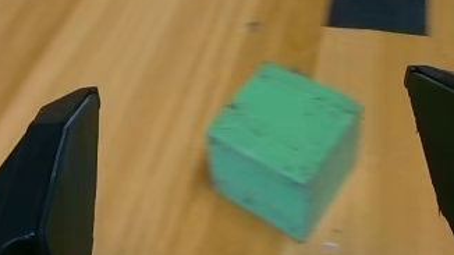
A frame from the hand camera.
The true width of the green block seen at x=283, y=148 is 54 millimetres.
